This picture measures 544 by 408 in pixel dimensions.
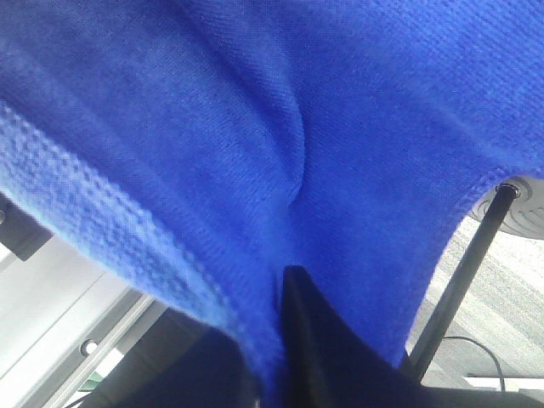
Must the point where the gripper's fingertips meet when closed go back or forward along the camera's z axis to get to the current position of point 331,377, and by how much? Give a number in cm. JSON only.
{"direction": "back", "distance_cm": 5.2}

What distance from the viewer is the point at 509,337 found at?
124.3 centimetres

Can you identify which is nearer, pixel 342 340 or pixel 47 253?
pixel 342 340

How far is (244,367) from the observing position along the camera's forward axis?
0.07 m

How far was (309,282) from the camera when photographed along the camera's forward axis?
106 millimetres

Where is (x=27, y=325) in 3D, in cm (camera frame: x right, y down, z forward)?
(-18.3, 10.2, 32.2)

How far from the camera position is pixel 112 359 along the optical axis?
0.41m

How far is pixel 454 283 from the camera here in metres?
0.82

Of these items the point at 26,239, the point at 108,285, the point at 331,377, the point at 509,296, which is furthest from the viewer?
the point at 509,296

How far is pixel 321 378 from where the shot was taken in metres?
0.07

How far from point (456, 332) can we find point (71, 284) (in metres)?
1.34

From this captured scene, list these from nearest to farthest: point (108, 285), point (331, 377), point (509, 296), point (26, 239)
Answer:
point (331, 377)
point (26, 239)
point (108, 285)
point (509, 296)

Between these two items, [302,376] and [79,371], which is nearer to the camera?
[302,376]

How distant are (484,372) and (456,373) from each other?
118 mm

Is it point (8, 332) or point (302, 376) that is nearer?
point (302, 376)

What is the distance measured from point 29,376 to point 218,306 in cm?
34.8

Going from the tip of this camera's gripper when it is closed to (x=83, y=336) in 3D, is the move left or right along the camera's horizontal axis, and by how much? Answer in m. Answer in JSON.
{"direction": "left", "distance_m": 0.165}

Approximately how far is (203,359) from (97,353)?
377 millimetres

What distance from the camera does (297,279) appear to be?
10.8 cm

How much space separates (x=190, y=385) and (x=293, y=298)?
1.47 inches

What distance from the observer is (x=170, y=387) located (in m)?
0.07

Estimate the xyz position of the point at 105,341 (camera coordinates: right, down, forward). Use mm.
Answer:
(-154, 140, 396)

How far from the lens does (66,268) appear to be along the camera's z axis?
0.32 m

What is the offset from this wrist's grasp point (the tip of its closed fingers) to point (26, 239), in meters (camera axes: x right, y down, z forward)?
(-0.148, -0.001, 0.139)

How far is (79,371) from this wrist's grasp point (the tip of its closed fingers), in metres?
0.35

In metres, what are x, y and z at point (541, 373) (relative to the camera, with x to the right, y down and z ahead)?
(0.793, 0.542, 1.259)
